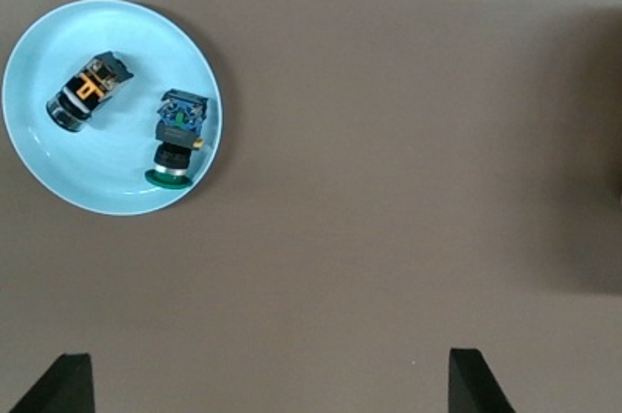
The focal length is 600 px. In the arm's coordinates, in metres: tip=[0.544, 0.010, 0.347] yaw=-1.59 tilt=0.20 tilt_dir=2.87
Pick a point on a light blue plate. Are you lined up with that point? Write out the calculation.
Light blue plate: at (95, 166)
Where the gripper would land: (321, 90)
Offset right in the picture: about -0.200 m
Offset up in the picture: about -0.065 m
Picture right, in the arm's axes = (cos(yaw), sin(yaw)) = (cos(-1.59), sin(-1.59)) = (-0.019, -1.000)
Picture up, in the arm's axes = (-sin(yaw), cos(yaw)) = (1.000, -0.019)
Move = offset right * picture right + offset up * picture up = -0.200 * (-0.019, -1.000) + (-0.065) * (1.000, -0.019) = (-0.061, 0.201) m
Goal = tip + move = (0.544, 0.010) + (-0.061, 0.201) = (0.483, 0.211) m
Distance to move = sqrt((-0.061)^2 + 0.201^2) = 0.210 m
Lined up (within 0.02 m)? 0.210 >= 0.02, so no
